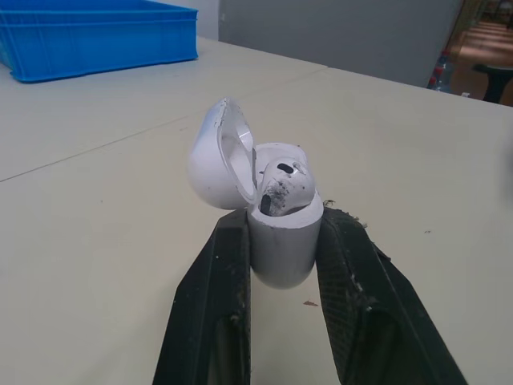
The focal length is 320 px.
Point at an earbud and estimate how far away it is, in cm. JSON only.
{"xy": [287, 186], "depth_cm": 7.5}
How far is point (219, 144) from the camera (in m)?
0.076
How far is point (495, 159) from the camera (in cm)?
31.3
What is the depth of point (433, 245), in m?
0.201
